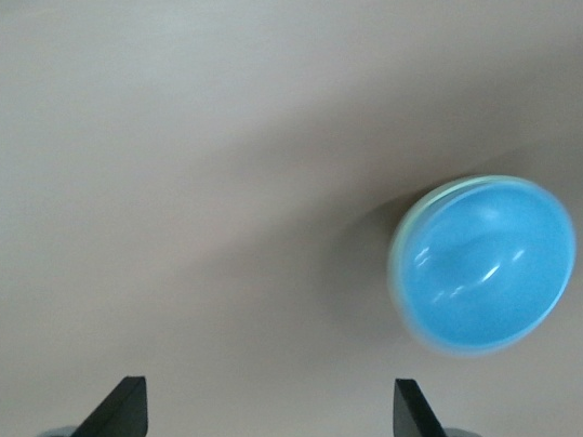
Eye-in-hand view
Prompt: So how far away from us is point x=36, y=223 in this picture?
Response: 35.7 cm

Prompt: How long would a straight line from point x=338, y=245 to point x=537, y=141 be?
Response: 18.4 cm

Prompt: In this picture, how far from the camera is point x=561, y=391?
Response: 42.9 cm

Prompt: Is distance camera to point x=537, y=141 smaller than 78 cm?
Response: Yes

